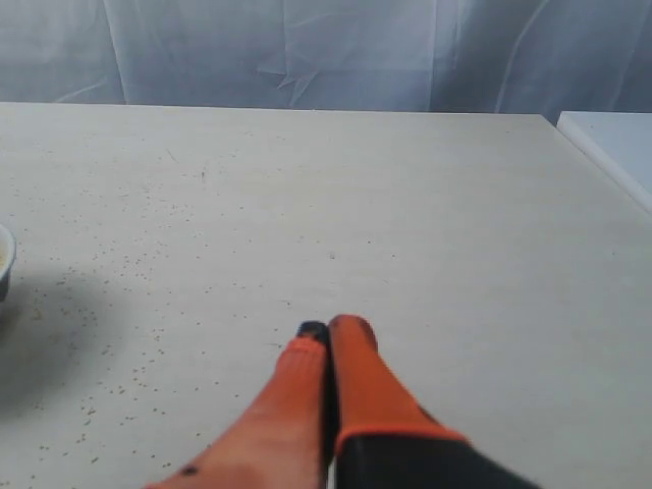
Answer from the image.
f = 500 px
Prompt: Guess how far pixel (605, 97) is from the lens.
Response: Maybe 81.8 cm.

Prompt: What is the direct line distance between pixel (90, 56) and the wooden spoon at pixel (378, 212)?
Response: I don't see any wooden spoon in this image.

Prompt: Looking at this photo, would you say pixel (43, 308) is nearer to the camera than the white ledge?
Response: yes

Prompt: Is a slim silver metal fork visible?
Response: no

Prompt: pixel (90, 236) further from lens than pixel (558, 78)
Response: no

